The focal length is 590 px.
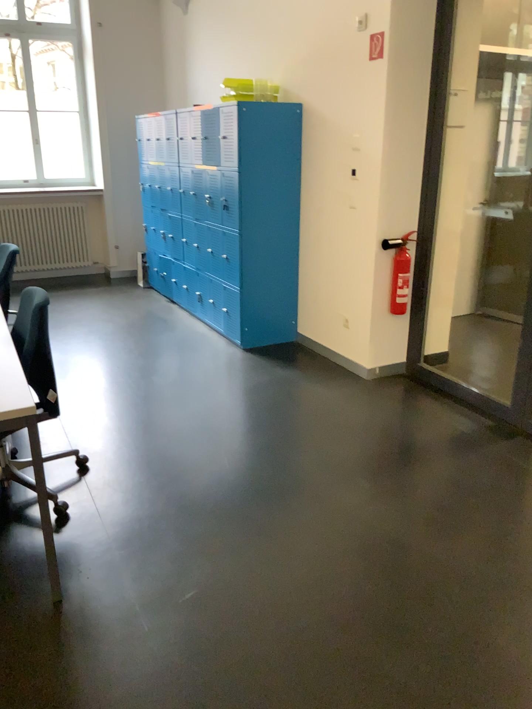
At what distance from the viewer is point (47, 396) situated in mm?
2135

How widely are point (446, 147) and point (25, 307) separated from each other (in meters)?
2.71

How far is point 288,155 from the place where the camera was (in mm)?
4234

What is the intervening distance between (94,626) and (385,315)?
264 centimetres

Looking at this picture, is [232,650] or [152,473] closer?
[232,650]

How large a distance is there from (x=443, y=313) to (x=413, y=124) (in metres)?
1.31

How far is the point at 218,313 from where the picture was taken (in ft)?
15.4

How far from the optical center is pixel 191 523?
2.40m

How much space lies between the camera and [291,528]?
2.37 meters

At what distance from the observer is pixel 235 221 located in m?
4.20

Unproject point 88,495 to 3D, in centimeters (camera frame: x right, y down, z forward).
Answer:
(-77, 65, 258)

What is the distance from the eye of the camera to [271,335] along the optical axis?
4602 mm

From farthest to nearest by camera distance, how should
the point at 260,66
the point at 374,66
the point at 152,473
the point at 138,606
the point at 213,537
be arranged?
the point at 260,66
the point at 374,66
the point at 152,473
the point at 213,537
the point at 138,606

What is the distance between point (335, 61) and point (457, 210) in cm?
125

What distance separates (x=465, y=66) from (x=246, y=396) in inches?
96.2

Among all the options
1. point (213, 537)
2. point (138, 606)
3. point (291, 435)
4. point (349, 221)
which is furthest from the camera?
point (349, 221)

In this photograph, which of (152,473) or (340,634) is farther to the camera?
(152,473)

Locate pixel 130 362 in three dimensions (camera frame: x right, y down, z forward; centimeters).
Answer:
(-95, 11, 416)

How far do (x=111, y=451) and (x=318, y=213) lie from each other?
2199 mm

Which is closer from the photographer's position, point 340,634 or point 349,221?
point 340,634

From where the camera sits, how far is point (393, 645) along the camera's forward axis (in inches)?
71.7

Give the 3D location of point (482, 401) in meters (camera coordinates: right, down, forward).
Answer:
(1.26, 0.32, 3.42)

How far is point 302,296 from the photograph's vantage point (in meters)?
4.51
